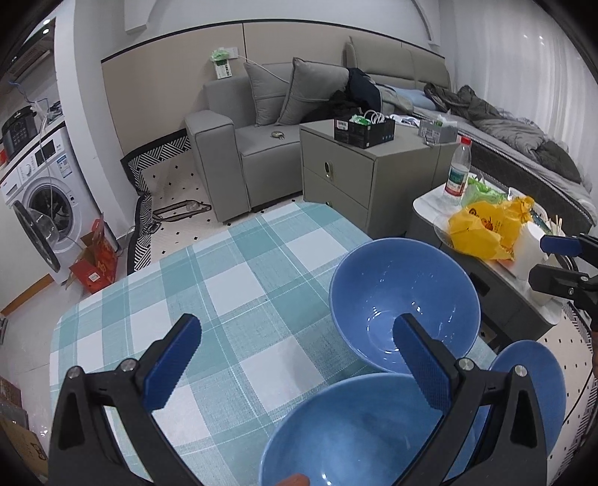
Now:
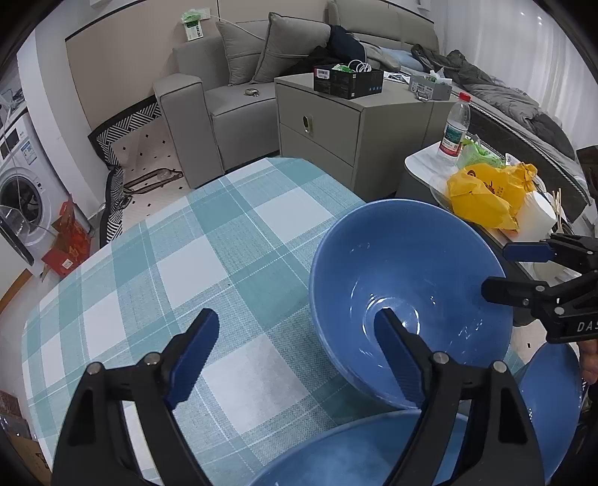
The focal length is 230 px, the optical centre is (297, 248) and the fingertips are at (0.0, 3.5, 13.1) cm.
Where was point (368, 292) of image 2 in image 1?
[371, 306]
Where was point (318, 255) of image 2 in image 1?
[336, 276]
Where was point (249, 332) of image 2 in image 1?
[281, 334]
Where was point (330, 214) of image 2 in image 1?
[345, 250]
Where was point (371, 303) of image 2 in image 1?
[373, 314]
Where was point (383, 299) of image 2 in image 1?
[383, 312]
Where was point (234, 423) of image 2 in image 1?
[263, 403]
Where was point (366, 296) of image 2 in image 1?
[370, 309]
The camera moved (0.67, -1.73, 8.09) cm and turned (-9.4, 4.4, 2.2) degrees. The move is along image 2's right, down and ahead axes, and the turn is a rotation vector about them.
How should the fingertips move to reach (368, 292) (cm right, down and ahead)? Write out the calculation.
In image 1: (371, 306)
Lens distortion: too large to triangulate
Depth by eye ≈ 20.0 cm
Right of the camera ≈ 6.5 cm
Down from the camera ≈ 4.0 cm
Offset = (right, down, depth) − fingertips = (6.5, 4.0, 20.0) − (0.0, 3.5, 13.1) = (6.5, 0.5, 6.9) cm
Between the fingers? no
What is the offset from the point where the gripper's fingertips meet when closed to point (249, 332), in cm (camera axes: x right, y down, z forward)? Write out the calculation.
In image 1: (281, 334)
Lens distortion: small
Corrected for the turn = (281, 334) rotated by (9.4, -4.4, -2.2) degrees = (267, 294)
Parallax in y = 294 − 332 = -38 px
Pixels from centre = 294 − 248 = 46 px
Depth = (focal length × move down − pixels from centre × move ahead) / parallax = (230 × (-1.73) − 46 × 8.09) / (-38) = (-397.9 − 372.14) / (-38) = -770.04 / (-38) = 20.3 cm
Right of the camera ≈ -4.5 cm
Down from the camera ≈ 7.9 cm
Offset = (right, down, depth) − fingertips = (-4.5, 7.9, 20.3) − (0.0, 3.5, 13.1) = (-4.5, 4.4, 7.2) cm
Between the fingers? no
